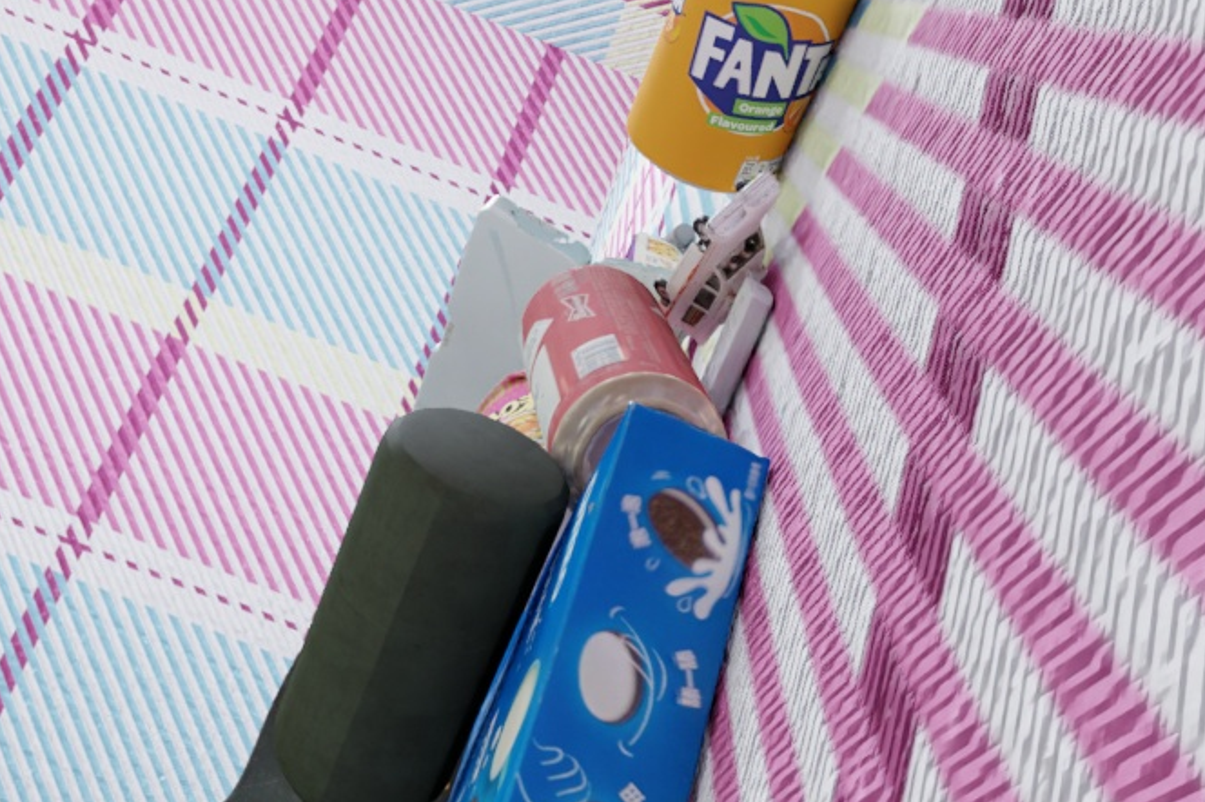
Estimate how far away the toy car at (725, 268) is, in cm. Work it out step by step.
Edge pixels: (777, 179), (669, 325)
Actual span ≈ 7.9 cm
Apparent span = √((777 - 669)² + (325 - 179)²) = 182 px
Focal length ≈ 1670 px
Distance = focal length · actual span / apparent span = 1670 · 7.9 / 182 = 72.5 cm
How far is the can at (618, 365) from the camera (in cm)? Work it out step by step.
Edge pixels: (528, 301), (593, 471)
Actual span ≈ 7.5 cm
Apparent span = √((593 - 528)² + (471 - 301)²) = 182 px
Distance = focal length · actual span / apparent span = 1670 · 7.5 / 182 = 68.8 cm
